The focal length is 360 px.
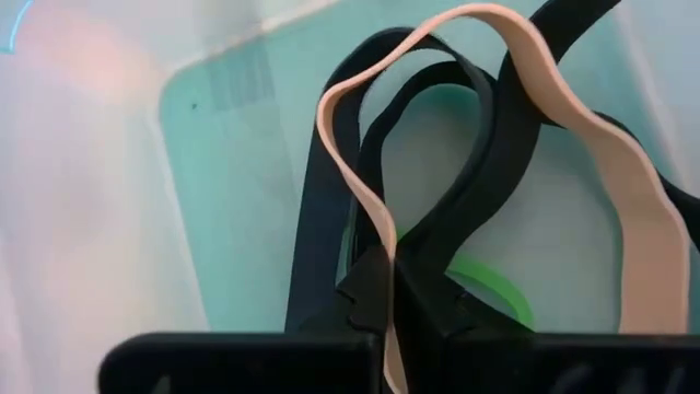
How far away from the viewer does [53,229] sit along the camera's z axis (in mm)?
156

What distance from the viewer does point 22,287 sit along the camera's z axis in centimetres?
15.9

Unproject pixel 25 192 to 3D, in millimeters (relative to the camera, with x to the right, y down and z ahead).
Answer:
(-149, -3, 161)

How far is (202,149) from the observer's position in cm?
14.0

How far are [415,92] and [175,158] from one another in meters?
0.098

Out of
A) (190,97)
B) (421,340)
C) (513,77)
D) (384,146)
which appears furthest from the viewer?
(190,97)

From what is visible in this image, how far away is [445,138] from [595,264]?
0.059m

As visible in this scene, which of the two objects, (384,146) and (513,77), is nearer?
(513,77)

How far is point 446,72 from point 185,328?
0.440 feet

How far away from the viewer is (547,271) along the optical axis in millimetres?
109

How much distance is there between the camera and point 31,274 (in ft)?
0.520

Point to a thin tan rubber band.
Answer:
(613, 174)

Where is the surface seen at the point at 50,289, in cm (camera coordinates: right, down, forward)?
(-13.3, 4.0, 15.6)

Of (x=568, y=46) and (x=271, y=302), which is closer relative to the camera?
(x=568, y=46)

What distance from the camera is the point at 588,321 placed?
0.347 feet

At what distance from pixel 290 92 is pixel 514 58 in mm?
76

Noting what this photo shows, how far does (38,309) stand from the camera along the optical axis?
157mm

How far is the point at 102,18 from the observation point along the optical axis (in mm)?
153
